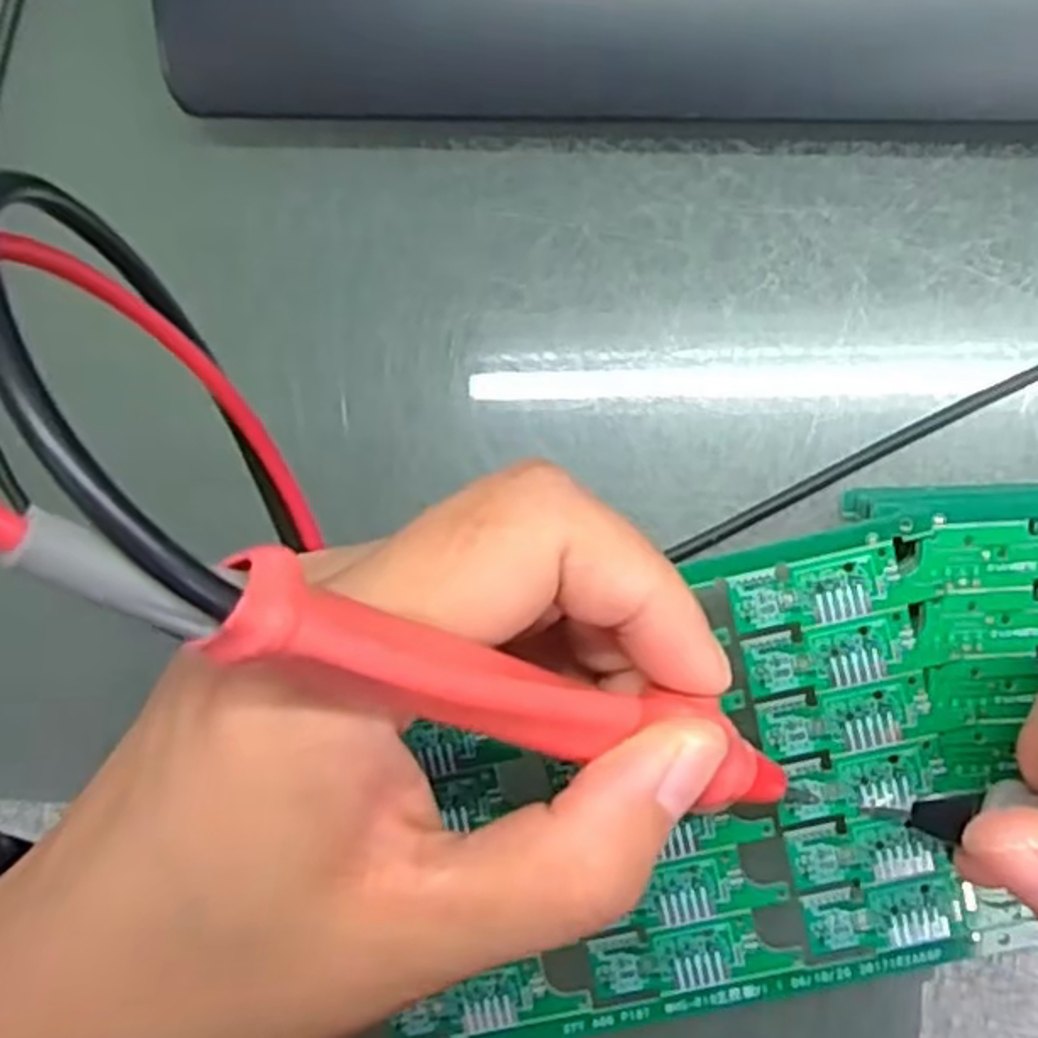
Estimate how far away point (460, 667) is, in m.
0.144
